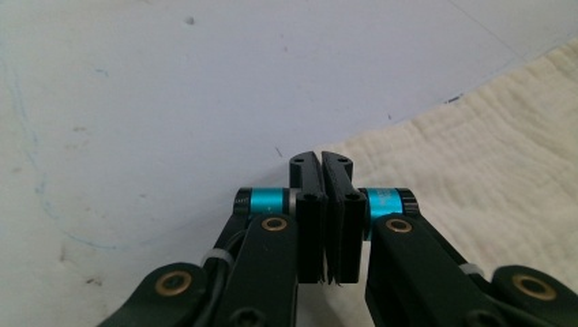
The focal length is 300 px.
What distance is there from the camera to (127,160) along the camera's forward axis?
124 millimetres

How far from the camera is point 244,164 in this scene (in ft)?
0.43

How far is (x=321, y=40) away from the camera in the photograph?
7.21 inches

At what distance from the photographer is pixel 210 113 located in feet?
0.47

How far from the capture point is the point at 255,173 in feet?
0.43

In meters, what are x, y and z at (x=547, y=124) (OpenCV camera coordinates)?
(0.153, -0.023, 0.175)

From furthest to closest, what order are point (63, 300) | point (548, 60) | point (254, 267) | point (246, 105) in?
point (548, 60) → point (246, 105) → point (63, 300) → point (254, 267)

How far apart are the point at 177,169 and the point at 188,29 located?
0.304 feet

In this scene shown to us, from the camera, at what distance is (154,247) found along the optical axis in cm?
10.8

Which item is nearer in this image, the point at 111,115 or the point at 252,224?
the point at 252,224

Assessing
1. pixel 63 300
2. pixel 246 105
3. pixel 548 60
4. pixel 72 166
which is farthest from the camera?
pixel 548 60

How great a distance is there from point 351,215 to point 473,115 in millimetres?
135

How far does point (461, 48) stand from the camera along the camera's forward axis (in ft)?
0.66

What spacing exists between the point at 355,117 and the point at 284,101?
38mm

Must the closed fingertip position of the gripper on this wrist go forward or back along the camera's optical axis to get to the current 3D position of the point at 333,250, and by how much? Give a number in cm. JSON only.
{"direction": "back", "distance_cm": 2.9}

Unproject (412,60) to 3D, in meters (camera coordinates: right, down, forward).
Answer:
(0.078, -0.065, 0.186)

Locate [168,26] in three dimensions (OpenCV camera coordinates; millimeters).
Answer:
(-70, -79, 169)

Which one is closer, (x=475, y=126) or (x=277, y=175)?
(x=277, y=175)

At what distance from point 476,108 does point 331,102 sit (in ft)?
0.29

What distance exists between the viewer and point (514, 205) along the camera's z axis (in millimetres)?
142

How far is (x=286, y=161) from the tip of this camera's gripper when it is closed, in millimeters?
26

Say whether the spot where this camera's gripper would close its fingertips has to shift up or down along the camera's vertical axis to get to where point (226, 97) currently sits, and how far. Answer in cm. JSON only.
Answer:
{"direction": "up", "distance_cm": 4.1}

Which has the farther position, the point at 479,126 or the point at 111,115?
the point at 479,126

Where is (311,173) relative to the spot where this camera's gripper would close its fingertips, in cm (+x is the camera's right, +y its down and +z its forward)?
(-0.3, -0.4, -2.0)

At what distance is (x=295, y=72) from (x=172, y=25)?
0.252 ft

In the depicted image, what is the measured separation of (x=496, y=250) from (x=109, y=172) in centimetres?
16.8

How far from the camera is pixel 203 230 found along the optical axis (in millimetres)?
114
